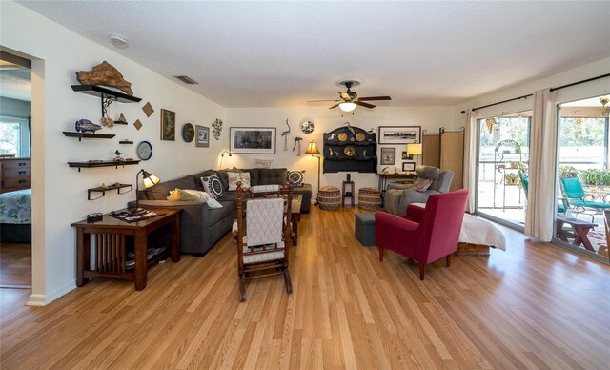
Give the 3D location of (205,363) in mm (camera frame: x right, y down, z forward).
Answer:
(-631, 1133, 1769)

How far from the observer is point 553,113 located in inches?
161

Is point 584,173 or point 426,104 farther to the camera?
point 426,104

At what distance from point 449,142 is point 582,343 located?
5137 millimetres

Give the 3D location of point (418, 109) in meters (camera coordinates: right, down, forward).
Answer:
(2.83, -1.89, 6.94)

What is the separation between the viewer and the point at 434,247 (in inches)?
114

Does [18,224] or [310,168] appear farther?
[310,168]

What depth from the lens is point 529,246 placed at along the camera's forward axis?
4.05 metres

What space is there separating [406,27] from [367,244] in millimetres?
2707

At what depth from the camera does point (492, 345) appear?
1.95 m

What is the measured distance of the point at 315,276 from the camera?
3.05 meters

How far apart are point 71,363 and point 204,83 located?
13.5ft

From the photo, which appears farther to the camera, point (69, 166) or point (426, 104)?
point (426, 104)

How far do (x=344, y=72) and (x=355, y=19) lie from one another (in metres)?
1.59

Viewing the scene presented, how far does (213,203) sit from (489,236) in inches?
144

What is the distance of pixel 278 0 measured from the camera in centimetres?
216

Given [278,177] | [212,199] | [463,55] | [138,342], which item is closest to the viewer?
[138,342]

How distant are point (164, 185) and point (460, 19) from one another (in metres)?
3.94

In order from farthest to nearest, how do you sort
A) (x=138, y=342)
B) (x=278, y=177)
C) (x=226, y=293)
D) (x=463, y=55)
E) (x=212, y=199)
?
(x=278, y=177)
(x=212, y=199)
(x=463, y=55)
(x=226, y=293)
(x=138, y=342)

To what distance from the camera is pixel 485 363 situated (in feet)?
5.82

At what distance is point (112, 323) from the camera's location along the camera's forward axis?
7.13 ft

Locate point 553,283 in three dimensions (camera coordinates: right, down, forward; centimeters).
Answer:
(257, 102, 288)

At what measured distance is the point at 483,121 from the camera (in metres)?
5.94
